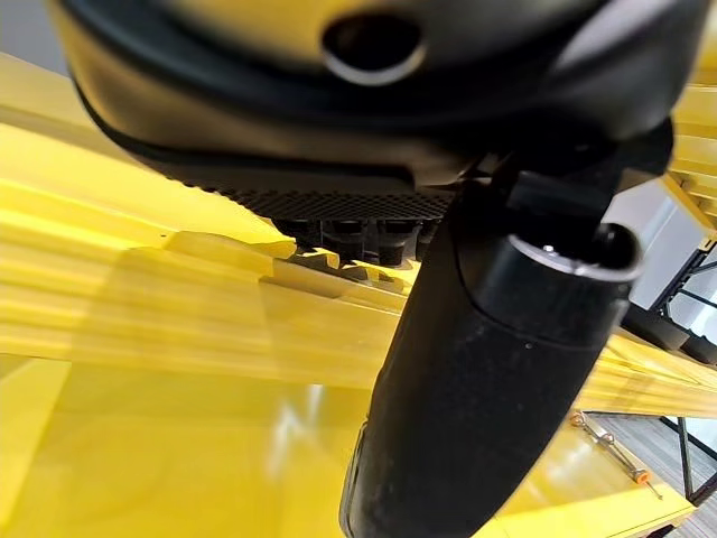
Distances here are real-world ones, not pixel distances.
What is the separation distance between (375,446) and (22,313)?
119mm

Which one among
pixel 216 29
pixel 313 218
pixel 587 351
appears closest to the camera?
pixel 216 29

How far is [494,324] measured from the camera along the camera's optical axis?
0.209 feet

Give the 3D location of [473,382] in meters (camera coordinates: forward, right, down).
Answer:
(0.070, 0.020, 0.020)

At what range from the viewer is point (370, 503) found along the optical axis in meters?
0.090

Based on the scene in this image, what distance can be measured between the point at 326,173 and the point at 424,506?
3.16 inches

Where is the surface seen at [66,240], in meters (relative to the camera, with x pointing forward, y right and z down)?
(0.105, -0.098, -0.014)

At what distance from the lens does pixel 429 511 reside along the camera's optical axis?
8.3cm

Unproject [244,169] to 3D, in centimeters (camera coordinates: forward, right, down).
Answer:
(6.2, -2.4, -2.1)

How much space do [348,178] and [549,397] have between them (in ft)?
0.192

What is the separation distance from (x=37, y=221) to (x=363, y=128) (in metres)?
0.117

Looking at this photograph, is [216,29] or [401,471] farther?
[401,471]

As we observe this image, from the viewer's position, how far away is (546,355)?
6.4 centimetres

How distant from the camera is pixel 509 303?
2.42 inches

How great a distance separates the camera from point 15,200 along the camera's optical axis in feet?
0.331

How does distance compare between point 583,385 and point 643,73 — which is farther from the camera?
point 583,385

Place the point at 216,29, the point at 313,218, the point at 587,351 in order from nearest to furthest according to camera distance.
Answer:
1. the point at 216,29
2. the point at 587,351
3. the point at 313,218

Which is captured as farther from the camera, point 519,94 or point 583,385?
point 583,385

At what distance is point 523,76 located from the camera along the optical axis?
0.148ft

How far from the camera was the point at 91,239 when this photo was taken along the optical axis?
0.350 ft

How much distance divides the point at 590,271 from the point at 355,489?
0.270 ft

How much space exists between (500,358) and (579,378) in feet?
0.051

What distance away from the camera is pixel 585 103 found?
0.046 metres
